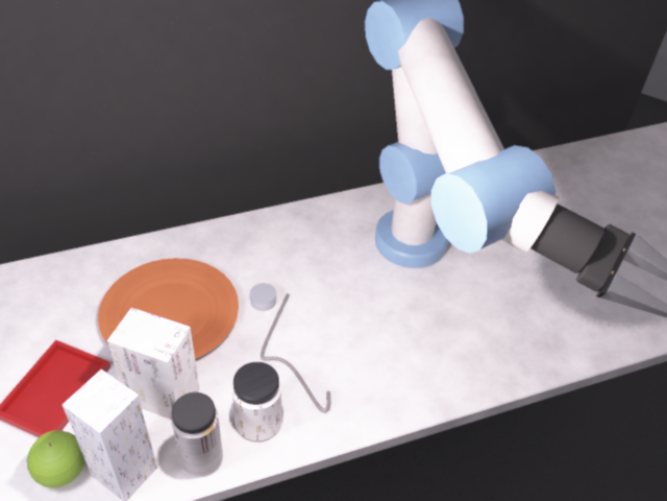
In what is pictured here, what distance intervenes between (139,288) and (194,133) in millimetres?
359

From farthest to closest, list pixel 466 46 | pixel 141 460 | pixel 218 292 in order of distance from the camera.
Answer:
pixel 466 46 > pixel 218 292 > pixel 141 460

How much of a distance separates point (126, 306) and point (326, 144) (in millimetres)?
595

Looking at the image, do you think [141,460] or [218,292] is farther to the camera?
[218,292]

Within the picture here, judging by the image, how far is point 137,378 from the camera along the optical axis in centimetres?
103.3

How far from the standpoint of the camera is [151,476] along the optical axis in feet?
3.348

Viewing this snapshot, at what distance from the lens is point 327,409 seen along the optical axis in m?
1.106

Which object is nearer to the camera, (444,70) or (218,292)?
(444,70)

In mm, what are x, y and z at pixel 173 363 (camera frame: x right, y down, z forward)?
(-225, 159, 991)

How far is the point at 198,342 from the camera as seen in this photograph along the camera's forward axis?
1178 mm

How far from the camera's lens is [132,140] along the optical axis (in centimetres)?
139.3

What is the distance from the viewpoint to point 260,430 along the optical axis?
3.419 feet

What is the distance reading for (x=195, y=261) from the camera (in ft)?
4.263

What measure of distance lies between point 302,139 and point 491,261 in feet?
1.603

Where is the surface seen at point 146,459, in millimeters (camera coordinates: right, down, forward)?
(-263, 293, 988)

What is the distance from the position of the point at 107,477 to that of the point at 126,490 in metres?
0.034

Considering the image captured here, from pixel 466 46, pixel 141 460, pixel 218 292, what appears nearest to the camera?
pixel 141 460

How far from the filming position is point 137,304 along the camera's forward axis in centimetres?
123.8

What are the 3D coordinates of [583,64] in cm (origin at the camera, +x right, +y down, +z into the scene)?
(58.7, -43.8, 169.3)

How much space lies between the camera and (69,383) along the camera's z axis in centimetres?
111.9

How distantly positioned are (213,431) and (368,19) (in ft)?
2.194

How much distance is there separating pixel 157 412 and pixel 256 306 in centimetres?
25.6

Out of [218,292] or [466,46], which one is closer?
[218,292]
